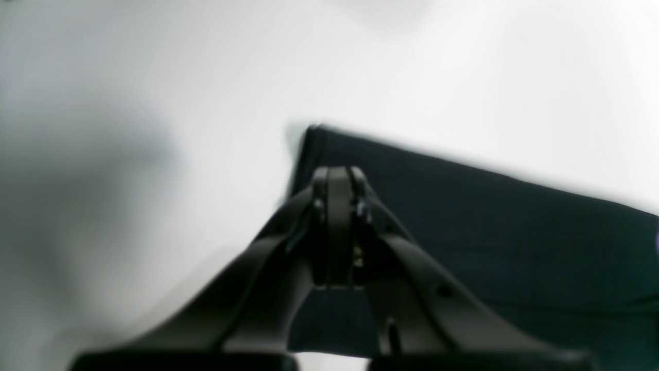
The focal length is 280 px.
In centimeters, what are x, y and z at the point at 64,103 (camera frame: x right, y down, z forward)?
(-21.5, -6.6, 22.9)

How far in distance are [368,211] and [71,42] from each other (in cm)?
30.7

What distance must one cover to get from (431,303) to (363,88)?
0.229 meters

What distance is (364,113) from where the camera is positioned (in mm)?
251

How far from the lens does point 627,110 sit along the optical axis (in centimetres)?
29.1

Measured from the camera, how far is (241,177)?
22.8 cm

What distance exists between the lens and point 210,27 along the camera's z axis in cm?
25.8

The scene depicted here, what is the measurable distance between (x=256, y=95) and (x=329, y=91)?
0.064 m

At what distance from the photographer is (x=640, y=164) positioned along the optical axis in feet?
0.914

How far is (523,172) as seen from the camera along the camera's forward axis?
0.838 feet

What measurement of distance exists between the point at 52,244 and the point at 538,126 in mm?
422

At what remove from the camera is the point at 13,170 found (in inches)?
8.33

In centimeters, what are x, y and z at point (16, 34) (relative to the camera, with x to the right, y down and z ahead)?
(-27.0, -13.0, 24.0)

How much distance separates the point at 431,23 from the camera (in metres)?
0.287

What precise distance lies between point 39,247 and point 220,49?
0.673 ft

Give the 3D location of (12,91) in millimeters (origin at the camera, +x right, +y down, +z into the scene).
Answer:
(-258, -77, 227)

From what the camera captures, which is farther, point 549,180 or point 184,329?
point 549,180

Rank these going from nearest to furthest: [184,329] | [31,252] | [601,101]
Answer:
1. [184,329]
2. [31,252]
3. [601,101]

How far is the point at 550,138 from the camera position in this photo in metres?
0.269

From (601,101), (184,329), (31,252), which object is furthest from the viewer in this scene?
(601,101)

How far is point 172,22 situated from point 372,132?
8.12 inches
